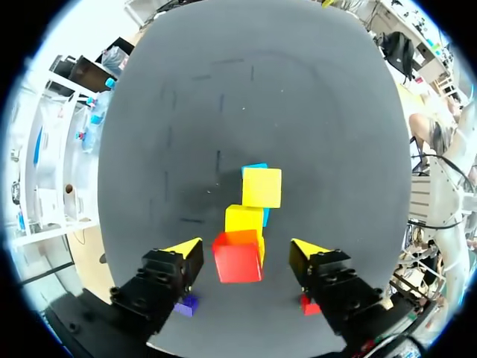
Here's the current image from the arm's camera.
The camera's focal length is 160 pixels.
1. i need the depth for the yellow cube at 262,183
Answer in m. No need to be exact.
0.12 m.
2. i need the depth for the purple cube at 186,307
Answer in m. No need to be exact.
0.19 m.
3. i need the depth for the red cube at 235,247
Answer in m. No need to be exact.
0.09 m.
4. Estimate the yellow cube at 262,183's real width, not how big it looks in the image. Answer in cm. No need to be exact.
3 cm.
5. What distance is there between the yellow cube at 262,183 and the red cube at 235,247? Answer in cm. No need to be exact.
5 cm.
